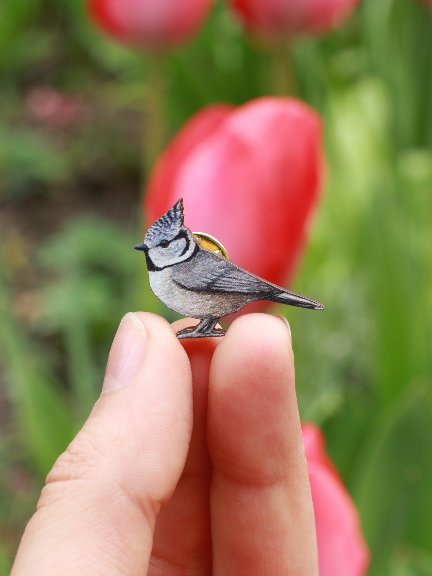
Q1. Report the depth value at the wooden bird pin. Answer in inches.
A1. Around 7.4 inches.

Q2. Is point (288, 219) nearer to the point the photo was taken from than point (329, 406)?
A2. Yes.

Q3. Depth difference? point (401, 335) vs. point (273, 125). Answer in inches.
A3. Around 2.4 inches.

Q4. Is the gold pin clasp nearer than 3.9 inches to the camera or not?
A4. No.

